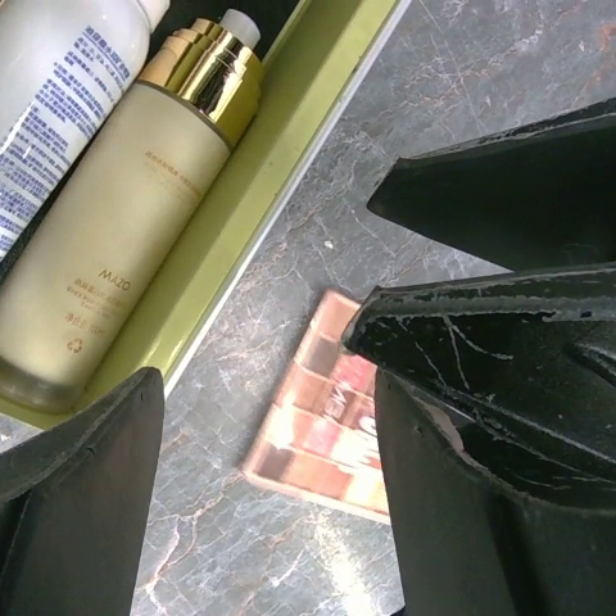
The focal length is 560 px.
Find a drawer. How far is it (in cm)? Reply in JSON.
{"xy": [335, 31], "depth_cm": 18.9}
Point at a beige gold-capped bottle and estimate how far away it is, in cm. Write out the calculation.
Position in the image: (108, 231)
Edge pixels: (74, 174), (176, 238)
Size in pixels = √((176 - 74)² + (238 - 174)²) = 120 px
Real size ≈ 3.9 cm
Distance from the camera = focal length · real size / size in pixels = 560 · 3.9 / 120 = 18.2 cm
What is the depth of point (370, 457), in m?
0.30
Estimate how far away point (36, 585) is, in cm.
6.7
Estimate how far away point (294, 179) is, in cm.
19.0
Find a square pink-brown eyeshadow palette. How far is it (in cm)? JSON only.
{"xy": [312, 458], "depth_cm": 29.1}
